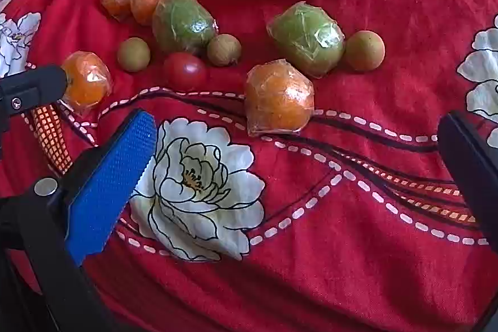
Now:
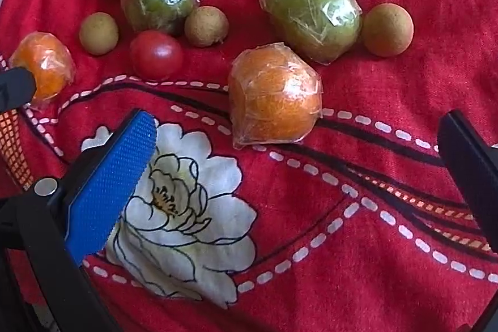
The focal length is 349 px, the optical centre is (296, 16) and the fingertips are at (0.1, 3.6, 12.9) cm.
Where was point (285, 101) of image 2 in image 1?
[287, 99]
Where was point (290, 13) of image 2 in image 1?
[290, 38]
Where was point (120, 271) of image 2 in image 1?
[150, 242]
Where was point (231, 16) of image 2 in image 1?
[244, 41]
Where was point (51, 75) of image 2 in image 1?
[95, 86]
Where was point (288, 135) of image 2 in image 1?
[289, 124]
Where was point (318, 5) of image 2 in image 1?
[311, 32]
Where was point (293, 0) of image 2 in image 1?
[292, 29]
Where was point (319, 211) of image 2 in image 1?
[312, 181]
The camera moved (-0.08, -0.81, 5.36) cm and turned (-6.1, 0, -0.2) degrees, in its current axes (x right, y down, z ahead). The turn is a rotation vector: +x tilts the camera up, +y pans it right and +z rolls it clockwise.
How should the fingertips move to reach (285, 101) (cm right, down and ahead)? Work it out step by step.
Match in image 1: (287, 99)
Lens distortion: small
Without the rotation = (287, 99) rotated by (6.1, 0, 0.2) degrees = (287, 61)
Shift in y = 61 − 101 = -40 px
Pixels from centre = 61 − 16 = 45 px
Depth = (focal length × move down − pixels from centre × move ahead) ÷ shift = (349 × (-0.81) − 45 × 5.36) ÷ (-40) = (-282.69 − 241.2) ÷ (-40) = -523.89 ÷ (-40) = 13.1 cm
Right of the camera = (x − centre x) × depth ÷ focal length = (285 − 296) × 13.1 ÷ 349 = -0.4 cm
Down from the camera = (y − centre y) × depth ÷ focal length = (101 − 16) × 13.1 ÷ 349 = 3.2 cm
From the fingertips = (right, down, depth) − fingertips = (-0.4, 3.2, 13.1) − (0.1, 3.6, 12.9) = (-0.5, -0.4, 0.2) cm
Between the fingers? yes
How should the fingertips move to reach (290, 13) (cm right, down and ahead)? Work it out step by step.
Match in image 1: (290, 38)
Lens distortion: small
Without the rotation = (290, 38) rotated by (6.1, 0, 0.2) degrees = (290, 1)
Shift in y = 1 − 13 = -12 px
Pixels from centre = 1 − 16 = -15 px
Depth = (focal length × move down − pixels from centre × move ahead) ÷ shift = (349 × (-0.81) − (-15) × 5.36) ÷ (-12) = (-282.69 − (-80.4)) ÷ (-12) = -202.29 ÷ (-12) = 16.9 cm
Right of the camera = (x − centre x) × depth ÷ focal length = (290 − 296) × 16.9 ÷ 349 = -0.3 cm
Down from the camera = (y − centre y) × depth ÷ focal length = (13 − 16) × 16.9 ÷ 349 = -0.1 cm
From the fingertips = (right, down, depth) − fingertips = (-0.3, -0.1, 16.9) − (0.1, 3.6, 12.9) = (-0.4, -3.7, 4.0) cm
Between the fingers? no
